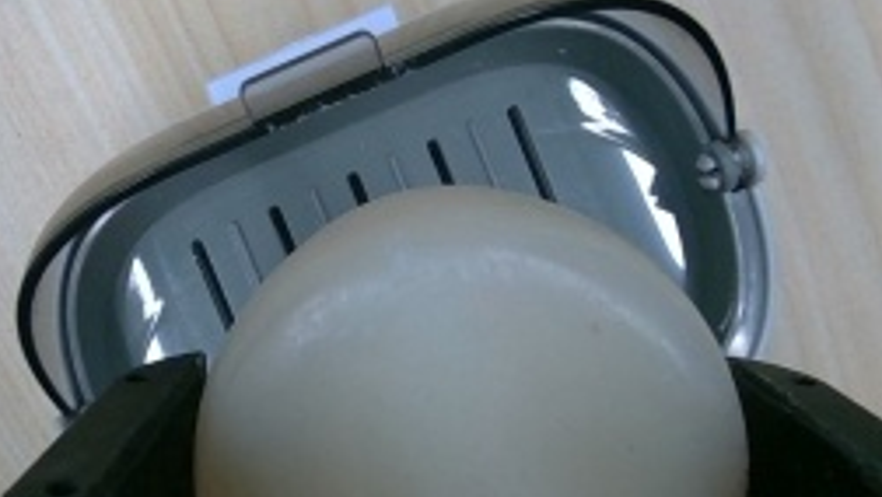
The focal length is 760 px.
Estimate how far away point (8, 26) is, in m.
0.161
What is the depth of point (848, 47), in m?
0.174
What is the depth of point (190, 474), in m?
0.086
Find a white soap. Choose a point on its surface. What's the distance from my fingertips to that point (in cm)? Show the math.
Where the fingertips would meet: at (454, 400), depth ≈ 11.2 cm
White soap: at (470, 446), depth ≈ 7.4 cm
Ahead = object depth - fingertip depth = 7.4 - 11.2 = -3.8 cm
Right of the fingertips ≈ -0.1 cm
Down from the fingertips ≈ 0.2 cm
Total distance = √(ahead² + right² + down²) = √((-3.8)² + (-0.1)² + 0.2²) = 3.8 cm
